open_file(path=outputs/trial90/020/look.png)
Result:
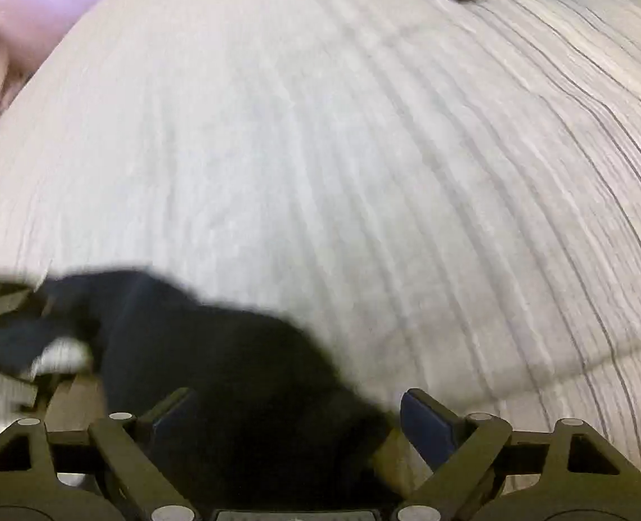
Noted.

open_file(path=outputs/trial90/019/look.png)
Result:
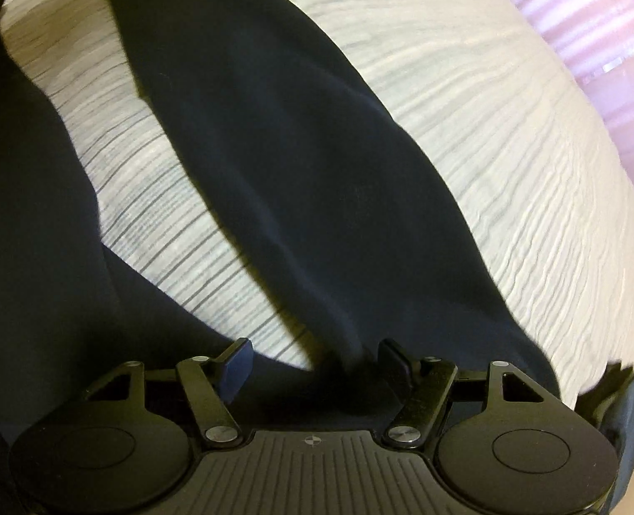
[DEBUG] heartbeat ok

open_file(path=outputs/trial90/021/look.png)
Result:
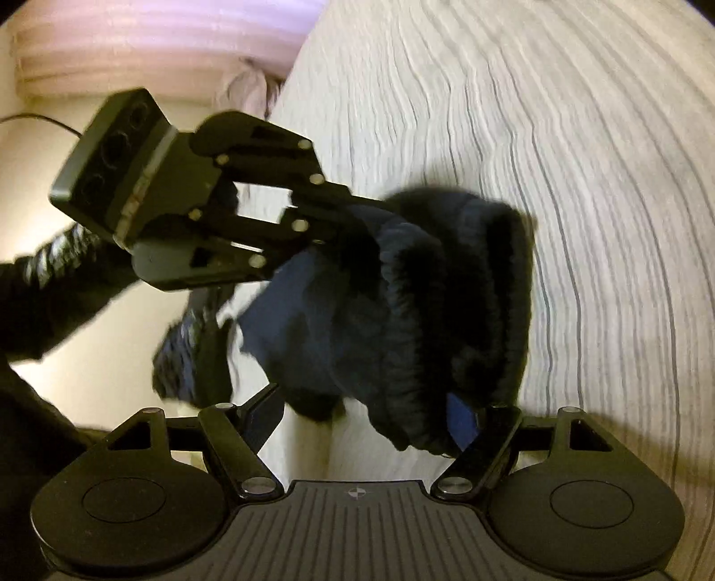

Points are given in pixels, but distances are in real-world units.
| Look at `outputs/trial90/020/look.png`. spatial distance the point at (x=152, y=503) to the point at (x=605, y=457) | 9 centimetres. |
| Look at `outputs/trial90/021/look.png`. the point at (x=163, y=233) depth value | 15 centimetres. |
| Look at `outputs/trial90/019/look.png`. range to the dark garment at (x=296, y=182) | 19 centimetres. |
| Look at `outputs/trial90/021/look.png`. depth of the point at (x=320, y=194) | 17 centimetres. |
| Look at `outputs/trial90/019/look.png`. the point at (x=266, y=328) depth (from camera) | 15 centimetres. |
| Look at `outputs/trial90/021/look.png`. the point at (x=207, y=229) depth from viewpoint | 15 centimetres. |
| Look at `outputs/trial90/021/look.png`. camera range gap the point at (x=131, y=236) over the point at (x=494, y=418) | 6 centimetres. |
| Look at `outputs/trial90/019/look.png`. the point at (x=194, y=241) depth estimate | 17 centimetres. |
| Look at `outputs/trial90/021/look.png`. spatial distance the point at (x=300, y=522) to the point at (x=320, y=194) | 16 centimetres. |
